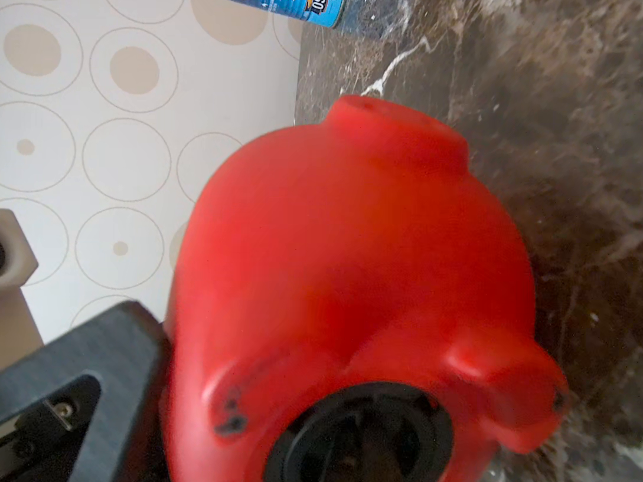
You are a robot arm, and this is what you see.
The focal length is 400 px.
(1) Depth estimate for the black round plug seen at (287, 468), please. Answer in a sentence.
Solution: It's roughly 3.3 inches from the lens.
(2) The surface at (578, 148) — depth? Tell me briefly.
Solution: 4.0 inches or so.
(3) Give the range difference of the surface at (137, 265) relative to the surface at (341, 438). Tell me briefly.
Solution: 19.2 inches, approximately.
